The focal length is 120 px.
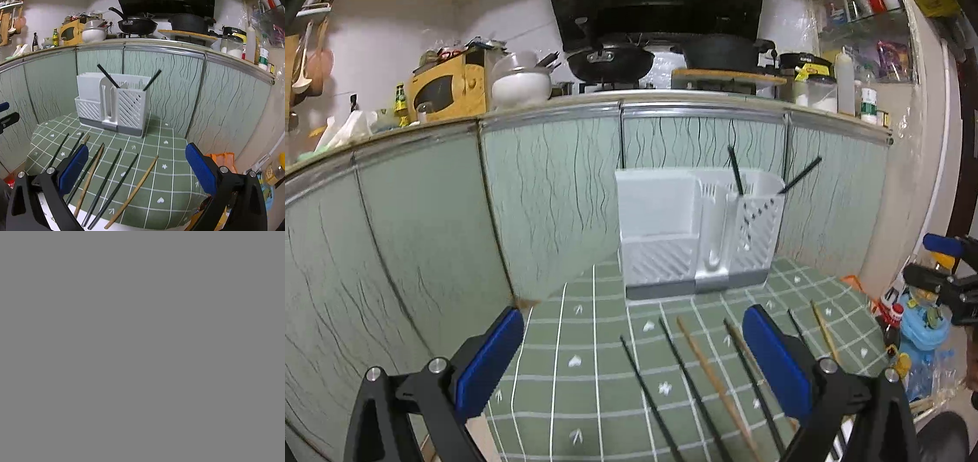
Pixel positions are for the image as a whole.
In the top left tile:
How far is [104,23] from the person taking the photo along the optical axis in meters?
0.63

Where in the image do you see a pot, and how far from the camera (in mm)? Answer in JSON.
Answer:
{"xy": [188, 23], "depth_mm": 577}

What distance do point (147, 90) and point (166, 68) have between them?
0.35 meters

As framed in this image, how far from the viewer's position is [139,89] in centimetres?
38.8

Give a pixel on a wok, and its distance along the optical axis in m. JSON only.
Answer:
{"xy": [137, 25], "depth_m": 0.701}

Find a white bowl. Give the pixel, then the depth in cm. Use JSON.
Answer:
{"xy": [94, 34], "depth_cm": 65.2}

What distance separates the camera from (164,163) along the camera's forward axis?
31.3 cm

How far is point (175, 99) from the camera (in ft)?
2.11

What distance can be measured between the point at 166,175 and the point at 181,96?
17.77 inches

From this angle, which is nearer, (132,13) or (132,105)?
(132,105)

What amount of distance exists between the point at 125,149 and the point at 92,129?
150mm

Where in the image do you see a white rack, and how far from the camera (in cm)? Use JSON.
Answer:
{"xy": [116, 106], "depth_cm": 35.5}

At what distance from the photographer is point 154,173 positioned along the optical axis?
0.936 ft

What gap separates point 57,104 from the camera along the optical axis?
2.512 feet

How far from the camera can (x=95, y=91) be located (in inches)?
13.91

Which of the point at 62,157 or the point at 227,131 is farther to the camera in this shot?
the point at 227,131

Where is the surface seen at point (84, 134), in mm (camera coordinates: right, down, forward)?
(-199, 66, 380)

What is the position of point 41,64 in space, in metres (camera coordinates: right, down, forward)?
(-0.661, -0.330, 0.531)

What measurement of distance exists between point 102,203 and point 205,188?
9.17 inches

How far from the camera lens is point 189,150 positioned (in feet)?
0.35

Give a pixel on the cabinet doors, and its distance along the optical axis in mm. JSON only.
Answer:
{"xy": [176, 81], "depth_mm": 595}

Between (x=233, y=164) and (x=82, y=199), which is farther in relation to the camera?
(x=233, y=164)
